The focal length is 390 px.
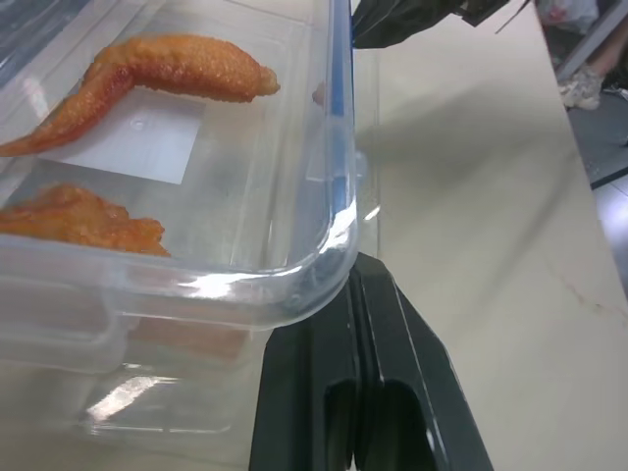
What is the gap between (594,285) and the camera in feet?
0.752

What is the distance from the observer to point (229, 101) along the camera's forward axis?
0.599ft

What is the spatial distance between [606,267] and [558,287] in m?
0.047

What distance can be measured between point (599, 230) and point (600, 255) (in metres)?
0.024

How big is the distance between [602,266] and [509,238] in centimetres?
6.5

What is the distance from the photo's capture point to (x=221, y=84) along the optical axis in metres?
0.173

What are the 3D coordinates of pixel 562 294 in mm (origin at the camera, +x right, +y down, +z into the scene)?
(143, 33, 220)

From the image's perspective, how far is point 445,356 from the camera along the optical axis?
2.44 inches

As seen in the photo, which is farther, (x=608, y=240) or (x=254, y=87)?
(x=608, y=240)

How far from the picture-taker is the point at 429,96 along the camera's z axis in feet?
0.962

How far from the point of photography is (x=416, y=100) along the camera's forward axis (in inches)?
11.25

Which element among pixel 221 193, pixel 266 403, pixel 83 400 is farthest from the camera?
pixel 221 193

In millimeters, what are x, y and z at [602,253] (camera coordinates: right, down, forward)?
(187, 11, 247)

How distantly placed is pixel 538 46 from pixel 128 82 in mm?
406

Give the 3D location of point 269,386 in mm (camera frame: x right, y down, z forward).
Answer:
(-7, 23, 59)

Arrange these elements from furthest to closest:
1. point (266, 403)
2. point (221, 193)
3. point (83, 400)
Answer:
1. point (221, 193)
2. point (83, 400)
3. point (266, 403)

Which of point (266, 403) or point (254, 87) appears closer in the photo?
point (266, 403)

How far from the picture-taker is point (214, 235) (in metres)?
0.161

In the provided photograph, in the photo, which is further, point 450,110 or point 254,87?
point 450,110

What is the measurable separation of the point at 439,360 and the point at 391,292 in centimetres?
1.4

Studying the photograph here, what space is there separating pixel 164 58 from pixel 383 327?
0.517ft

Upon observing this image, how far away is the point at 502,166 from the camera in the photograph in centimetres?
27.1

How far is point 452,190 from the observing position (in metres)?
0.244
